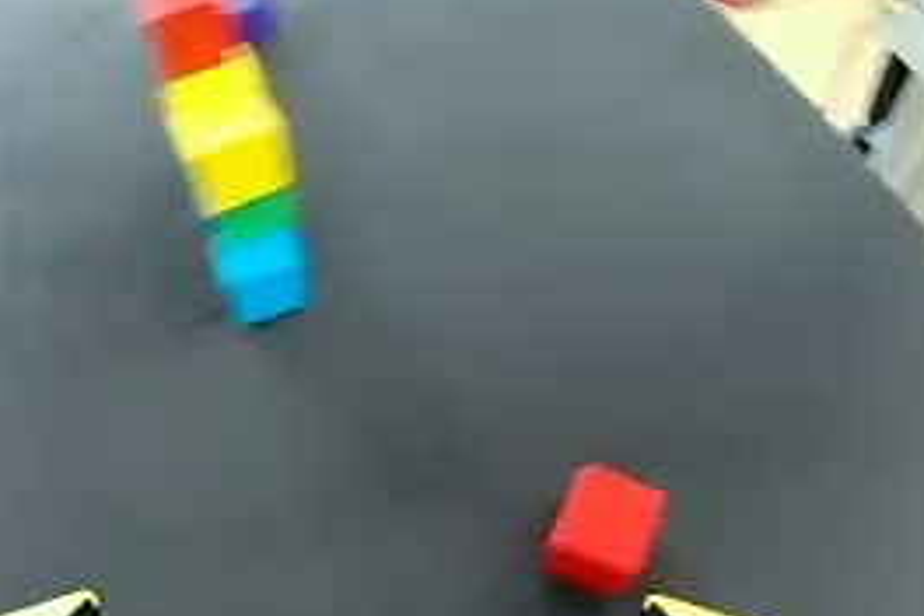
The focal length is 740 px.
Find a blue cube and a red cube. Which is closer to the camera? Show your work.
Blue cube: pixel (257, 267), depth ≈ 29.2 cm
Red cube: pixel (607, 516), depth ≈ 22.8 cm
Compare the depths: 22.8 < 29.2
Closer to the camera: red cube
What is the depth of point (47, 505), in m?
0.27
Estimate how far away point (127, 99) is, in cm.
41.2
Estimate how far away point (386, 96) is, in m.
0.39
